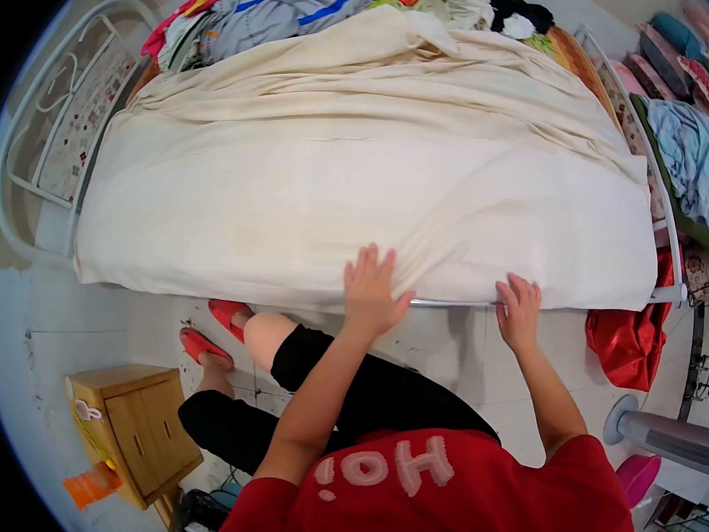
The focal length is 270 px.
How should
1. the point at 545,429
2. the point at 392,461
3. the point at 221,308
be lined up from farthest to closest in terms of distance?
the point at 221,308, the point at 545,429, the point at 392,461

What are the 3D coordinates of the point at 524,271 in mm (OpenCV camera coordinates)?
(338, 12, 471)

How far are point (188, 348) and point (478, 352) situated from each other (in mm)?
1035

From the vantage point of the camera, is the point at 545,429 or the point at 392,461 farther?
the point at 545,429

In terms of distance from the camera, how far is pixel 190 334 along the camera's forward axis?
0.84 metres

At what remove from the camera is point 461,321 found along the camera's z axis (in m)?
0.86

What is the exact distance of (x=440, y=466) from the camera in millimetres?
210

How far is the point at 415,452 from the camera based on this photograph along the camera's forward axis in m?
0.24

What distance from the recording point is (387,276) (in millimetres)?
466

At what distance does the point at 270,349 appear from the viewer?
17.46 inches

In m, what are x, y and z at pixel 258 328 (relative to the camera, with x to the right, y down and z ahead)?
(-0.177, 0.113, 0.470)

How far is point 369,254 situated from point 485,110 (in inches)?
17.06

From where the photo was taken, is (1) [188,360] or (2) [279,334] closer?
(2) [279,334]

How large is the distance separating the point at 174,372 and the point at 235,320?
41.3cm

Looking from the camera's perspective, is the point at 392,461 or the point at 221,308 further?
the point at 221,308

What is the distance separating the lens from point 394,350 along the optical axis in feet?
2.83

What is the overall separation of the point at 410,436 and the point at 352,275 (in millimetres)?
290

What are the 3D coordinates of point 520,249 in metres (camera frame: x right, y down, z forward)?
(0.329, -0.034, 0.471)

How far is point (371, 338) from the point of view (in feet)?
1.37

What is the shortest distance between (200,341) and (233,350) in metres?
0.13

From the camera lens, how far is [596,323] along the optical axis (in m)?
0.75

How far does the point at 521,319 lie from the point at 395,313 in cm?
24.0

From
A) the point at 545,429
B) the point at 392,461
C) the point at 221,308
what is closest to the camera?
the point at 392,461
